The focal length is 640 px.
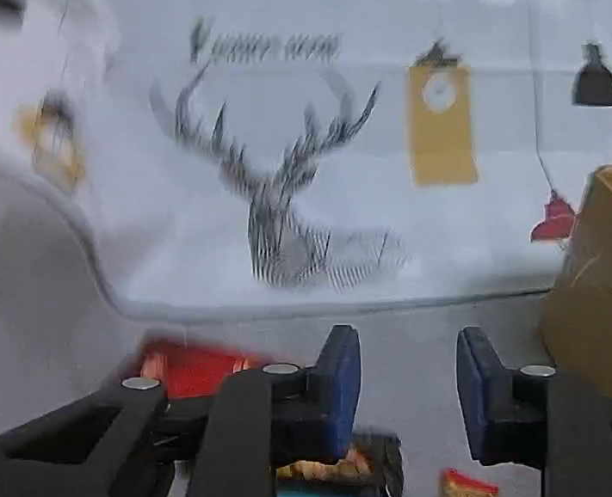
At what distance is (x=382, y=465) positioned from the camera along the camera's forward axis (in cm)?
32.7

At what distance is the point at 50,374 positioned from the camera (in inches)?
12.13

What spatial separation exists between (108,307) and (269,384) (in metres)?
0.317

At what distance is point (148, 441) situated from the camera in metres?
0.086

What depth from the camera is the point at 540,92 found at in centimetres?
56.3

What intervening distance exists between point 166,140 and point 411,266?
0.727ft

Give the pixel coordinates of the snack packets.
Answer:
(357, 465)

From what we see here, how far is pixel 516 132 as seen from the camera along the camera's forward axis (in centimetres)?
56.4

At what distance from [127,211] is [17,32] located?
158mm

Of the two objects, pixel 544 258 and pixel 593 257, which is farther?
pixel 544 258

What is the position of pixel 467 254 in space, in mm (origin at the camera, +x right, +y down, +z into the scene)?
(128, 6, 500)

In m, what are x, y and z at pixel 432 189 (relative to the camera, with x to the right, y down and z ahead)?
(0.108, -0.051, 0.543)

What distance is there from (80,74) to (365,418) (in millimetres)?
313

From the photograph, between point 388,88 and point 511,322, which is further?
point 388,88

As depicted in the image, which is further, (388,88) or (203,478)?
(388,88)

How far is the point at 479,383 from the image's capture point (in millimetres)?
109

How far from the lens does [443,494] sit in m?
0.324

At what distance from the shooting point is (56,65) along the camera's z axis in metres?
0.410
